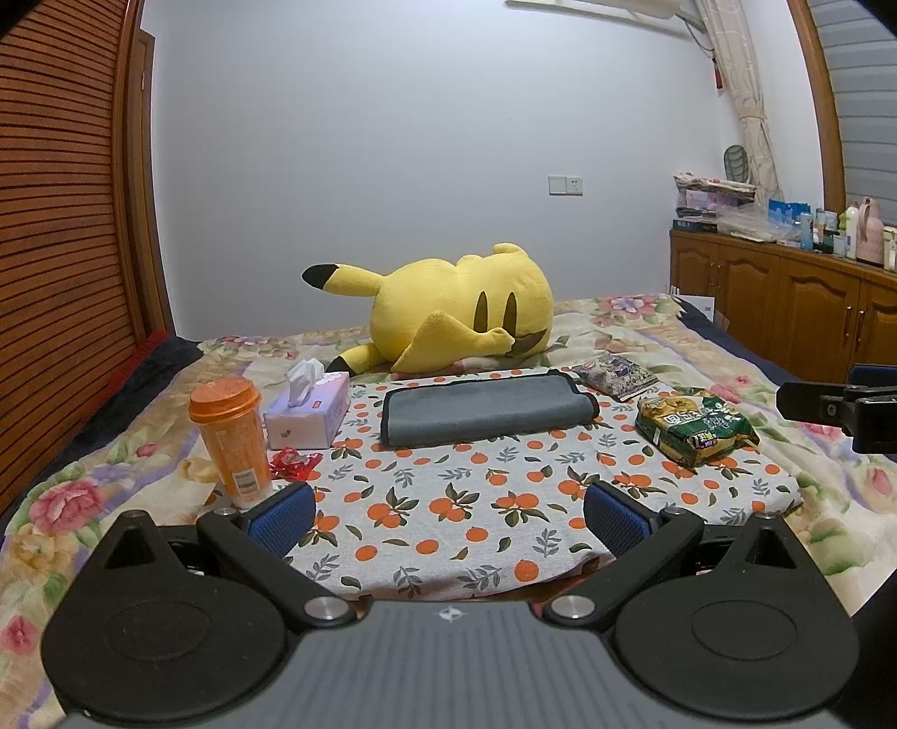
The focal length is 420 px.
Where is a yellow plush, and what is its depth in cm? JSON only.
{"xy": [449, 317], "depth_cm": 75.0}
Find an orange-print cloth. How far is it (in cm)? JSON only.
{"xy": [449, 505], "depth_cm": 42.6}
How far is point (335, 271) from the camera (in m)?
0.81
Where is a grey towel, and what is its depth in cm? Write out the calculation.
Position in the image: (486, 413)
Edge pixels: (380, 420), (595, 396)
Apparent size = √((595 - 380)² + (420 - 396)²) = 216 px
Actual size ≈ 30.8 cm
Distance from the camera = focal length × actual size / apparent size = 420 × 30.8 / 216 = 59.9 cm
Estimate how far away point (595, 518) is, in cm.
13.1
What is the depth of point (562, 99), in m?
1.60
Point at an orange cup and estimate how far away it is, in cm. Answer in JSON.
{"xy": [229, 441], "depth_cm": 38.8}
